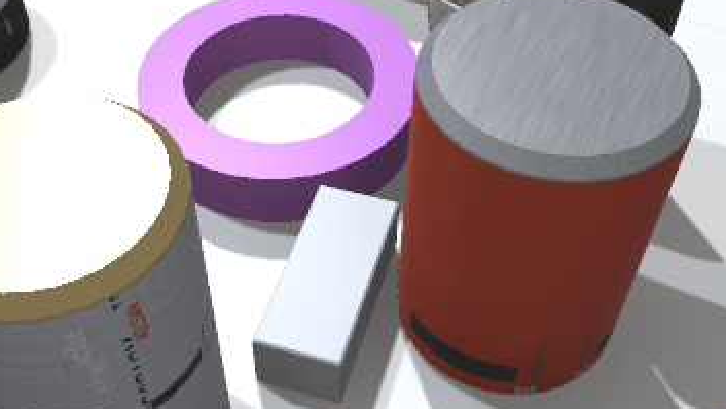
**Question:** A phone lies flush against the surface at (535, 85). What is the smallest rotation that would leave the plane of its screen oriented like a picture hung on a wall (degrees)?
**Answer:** 90

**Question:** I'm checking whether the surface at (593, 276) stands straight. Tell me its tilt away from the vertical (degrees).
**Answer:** 0

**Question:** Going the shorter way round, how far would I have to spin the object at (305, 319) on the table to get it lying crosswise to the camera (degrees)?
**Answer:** 74

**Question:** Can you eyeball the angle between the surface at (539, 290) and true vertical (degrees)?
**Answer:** 0

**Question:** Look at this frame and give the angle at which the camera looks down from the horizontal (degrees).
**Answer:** 49

